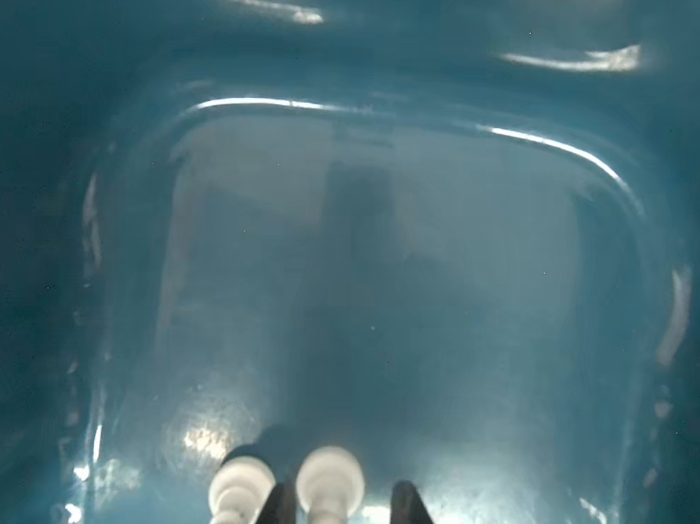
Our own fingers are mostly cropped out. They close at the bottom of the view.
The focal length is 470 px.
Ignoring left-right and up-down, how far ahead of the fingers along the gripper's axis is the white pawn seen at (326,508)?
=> It's 0.6cm.
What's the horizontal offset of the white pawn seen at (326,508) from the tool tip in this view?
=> 0.3cm to the left, approximately.
